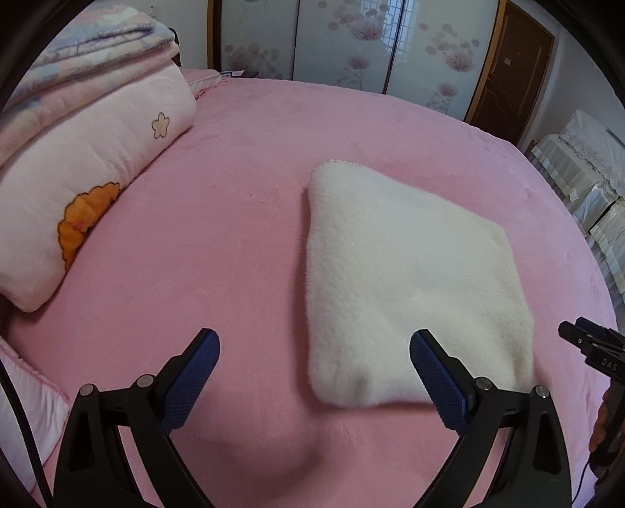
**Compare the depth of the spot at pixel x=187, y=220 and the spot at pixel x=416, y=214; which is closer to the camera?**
The spot at pixel x=416, y=214

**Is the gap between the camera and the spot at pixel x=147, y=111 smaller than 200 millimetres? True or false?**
False

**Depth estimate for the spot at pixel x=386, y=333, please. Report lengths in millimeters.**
About 179 millimetres

